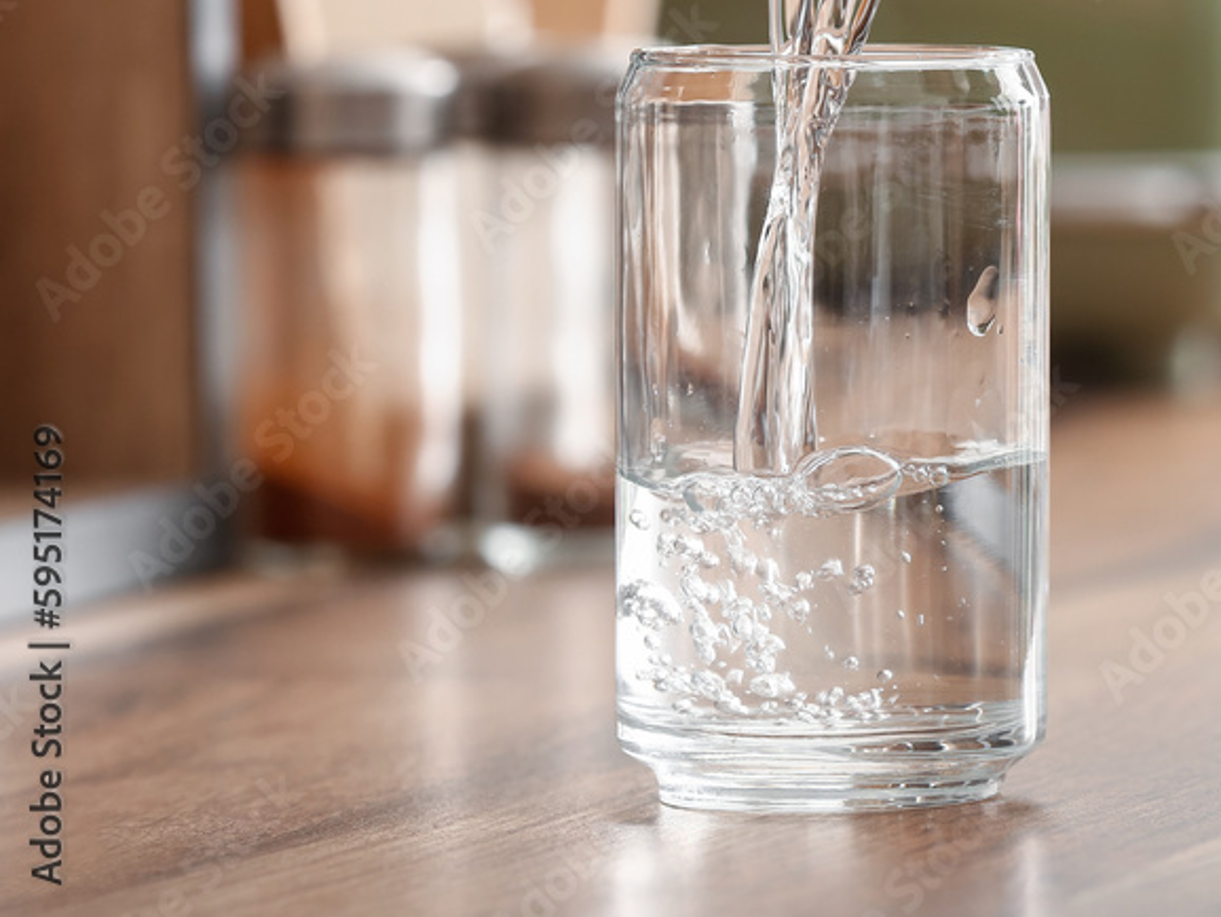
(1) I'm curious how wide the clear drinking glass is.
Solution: 7.0 cm.
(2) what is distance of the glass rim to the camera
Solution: 62.5 cm.
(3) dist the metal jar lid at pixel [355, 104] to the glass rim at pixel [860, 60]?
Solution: 24.9 cm.
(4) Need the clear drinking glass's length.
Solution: 12.4 cm.
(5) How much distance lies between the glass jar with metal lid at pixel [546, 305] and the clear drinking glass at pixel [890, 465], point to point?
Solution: 26.3 cm.
